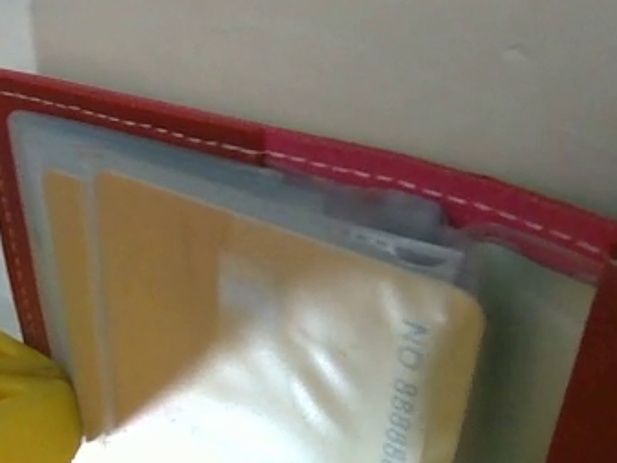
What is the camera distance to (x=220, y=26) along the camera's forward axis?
9.1cm

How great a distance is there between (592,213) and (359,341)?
27 mm

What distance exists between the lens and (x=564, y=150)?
0.071 metres

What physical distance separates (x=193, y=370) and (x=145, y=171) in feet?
0.093

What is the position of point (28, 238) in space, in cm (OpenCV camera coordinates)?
(-4.7, 0.1, 11.8)

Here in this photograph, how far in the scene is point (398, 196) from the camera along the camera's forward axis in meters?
0.078

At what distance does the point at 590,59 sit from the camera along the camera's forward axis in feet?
0.220

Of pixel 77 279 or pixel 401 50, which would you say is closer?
pixel 401 50

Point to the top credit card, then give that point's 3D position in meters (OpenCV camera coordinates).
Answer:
[224, 299], at (-0.011, 0.009, 0.090)

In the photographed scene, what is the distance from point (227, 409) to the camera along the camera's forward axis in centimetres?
9.6

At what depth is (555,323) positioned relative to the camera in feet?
0.237

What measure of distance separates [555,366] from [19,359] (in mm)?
95

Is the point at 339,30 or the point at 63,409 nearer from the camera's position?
the point at 339,30

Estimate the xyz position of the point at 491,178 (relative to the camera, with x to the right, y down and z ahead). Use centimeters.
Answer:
(1.9, -0.5, 7.6)

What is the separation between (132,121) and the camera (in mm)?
100

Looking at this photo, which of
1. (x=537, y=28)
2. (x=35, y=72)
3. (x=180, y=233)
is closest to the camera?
(x=537, y=28)

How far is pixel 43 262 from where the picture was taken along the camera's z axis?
4.60 inches

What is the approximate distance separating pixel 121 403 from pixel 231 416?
0.091 ft
